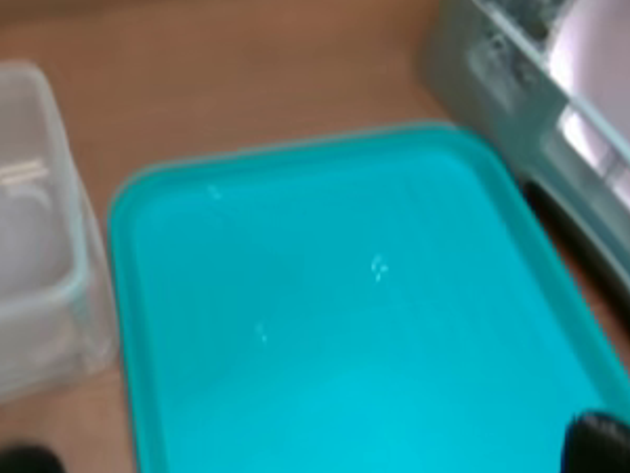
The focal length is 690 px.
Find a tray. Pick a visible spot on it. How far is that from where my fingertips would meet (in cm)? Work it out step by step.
Where the fingertips would meet: at (231, 436), depth ≈ 9.5 cm
Tray: at (370, 358), depth ≈ 44.0 cm
Forward = object depth - fingertip depth = 44.0 - 9.5 = 34.5 cm
Right of the fingertips ≈ 8.6 cm
Down from the fingertips ≈ 7.1 cm
Straight-line distance = sqrt(forward^2 + right^2 + down^2) = sqrt(34.5^2 + 8.6^2 + 7.1^2) = 36.3 cm
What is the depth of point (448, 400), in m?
0.42
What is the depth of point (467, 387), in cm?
42.8
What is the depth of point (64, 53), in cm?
61.9
